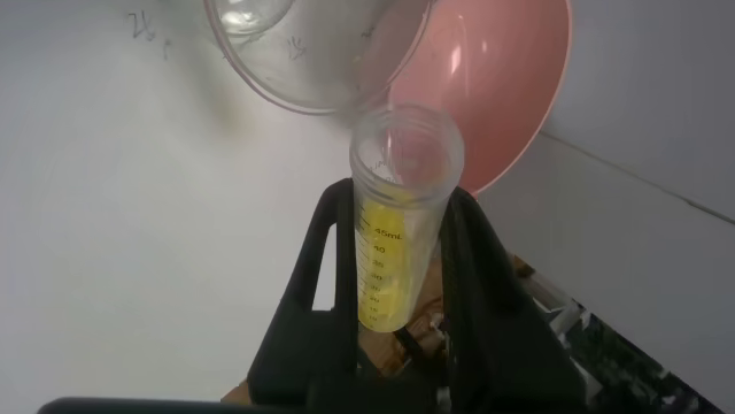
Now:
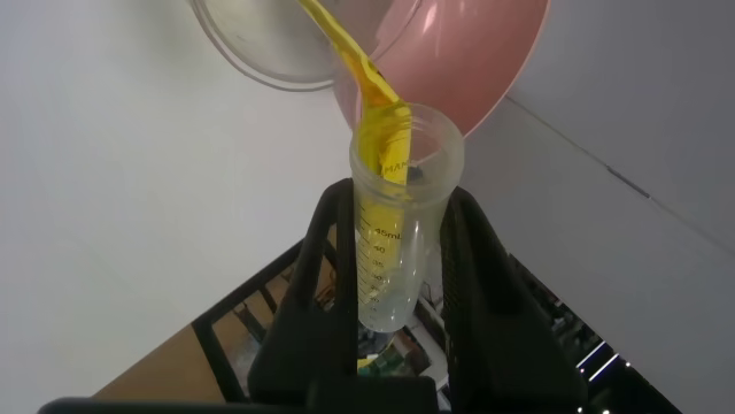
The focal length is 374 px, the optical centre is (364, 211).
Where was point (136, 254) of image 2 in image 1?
[191, 303]
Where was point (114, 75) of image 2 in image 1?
[173, 132]
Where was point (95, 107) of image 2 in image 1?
[158, 161]
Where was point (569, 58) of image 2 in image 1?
[607, 85]
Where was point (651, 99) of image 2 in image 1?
[709, 112]
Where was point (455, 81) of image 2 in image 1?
[488, 117]
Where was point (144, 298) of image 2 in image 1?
[198, 350]
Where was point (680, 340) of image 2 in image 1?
out of view
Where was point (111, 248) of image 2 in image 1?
[169, 297]
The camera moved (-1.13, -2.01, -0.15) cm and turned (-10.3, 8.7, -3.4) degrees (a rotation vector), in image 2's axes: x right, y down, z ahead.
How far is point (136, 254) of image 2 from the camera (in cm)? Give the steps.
In image 1: (191, 303)
Lens distortion: small
Without the rotation = (191, 303) rotated by (10.3, -8.7, 3.4) degrees = (118, 226)
Shift in y = 226 - 254 = -28 px
Pixels from centre = 226 - 211 = 15 px
Depth = (focal length · move down - pixels from centre · move ahead) / shift = (374 · (-2.01) - 15 · (-0.15)) / (-28) = (-751.74 - (-2.25)) / (-28) = -749.49 / (-28) = 26.8 cm
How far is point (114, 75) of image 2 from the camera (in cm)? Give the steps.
In image 1: (173, 132)
Lens distortion: small
Without the rotation = (173, 132) rotated by (10.3, -8.7, 3.4) degrees = (87, 31)
Shift in y = 31 - 75 = -44 px
Pixels from centre = 31 - 211 = -180 px
Depth = (focal length · move down - pixels from centre · move ahead) / shift = (374 · (-2.01) - (-180) · (-0.15)) / (-44) = (-751.74 - 27) / (-44) = -778.74 / (-44) = 17.7 cm
